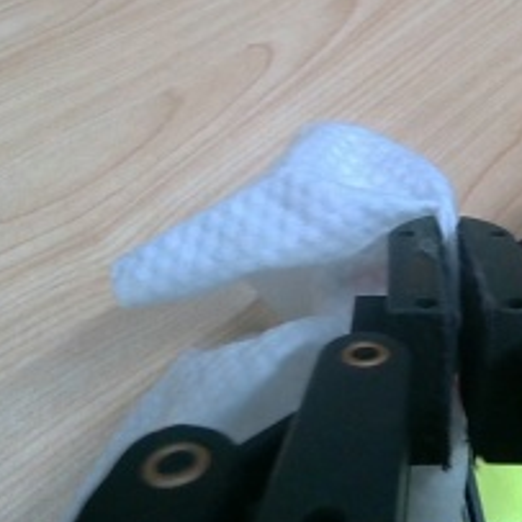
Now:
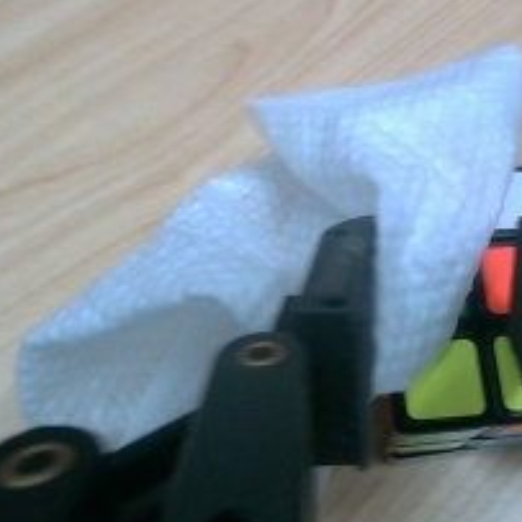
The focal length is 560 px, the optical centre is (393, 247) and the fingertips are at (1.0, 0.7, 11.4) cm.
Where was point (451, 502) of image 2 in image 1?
out of view
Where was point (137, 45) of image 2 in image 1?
[53, 89]
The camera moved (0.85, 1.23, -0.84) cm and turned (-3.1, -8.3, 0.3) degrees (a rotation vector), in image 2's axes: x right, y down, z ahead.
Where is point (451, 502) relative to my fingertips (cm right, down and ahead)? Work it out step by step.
In image 1: out of view, so can't triangulate
Depth by eye ≈ 14.8 cm
Right of the camera = (x − centre x) × depth / focal length = (451 − 393) × 14.8 / 560 = 1.5 cm
Down from the camera = (y − centre y) × depth / focal length = (502 − 247) × 14.8 / 560 = 6.7 cm
From the fingertips = (right, down, depth) − fingertips = (1.5, 6.7, 14.8) − (1.0, 0.7, 11.4) = (0.5, 6.0, 3.4) cm
Is that point where the fingertips would close? no
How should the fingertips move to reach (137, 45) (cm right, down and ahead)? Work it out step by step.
In image 1: (53, 89)
Lens distortion: small
Corrected for the turn = (53, 89) rotated by (3.1, 8.3, -0.3) degrees = (151, 70)
Disparity in y = 70 − 45 = 25 px
Pixels from centre = 70 − 247 = -177 px
Depth = (focal length × move down − pixels from centre × move ahead) / disparity = (560 × 1.23 − (-177) × (-0.84)) / 25 = (688.8 − 148.68) / 25 = 540.12 / 25 = 21.6 cm
Right of the camera ≈ -10.0 cm
Down from the camera ≈ -7.9 cm
From the fingertips = (right, down, depth) − fingertips = (-10.0, -7.9, 21.6) − (1.0, 0.7, 11.4) = (-11.0, -8.6, 10.2) cm
Is that point where the fingertips would close? no
